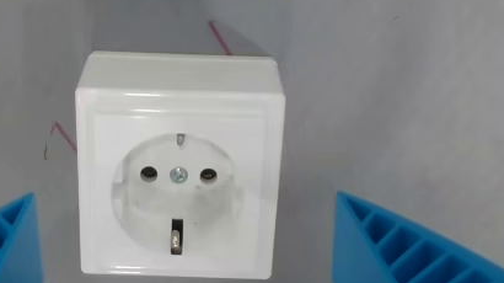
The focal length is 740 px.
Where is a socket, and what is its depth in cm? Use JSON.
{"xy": [181, 132], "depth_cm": 21.0}
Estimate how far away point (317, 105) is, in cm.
25.9
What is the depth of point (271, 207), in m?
0.222
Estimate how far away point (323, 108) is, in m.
0.260
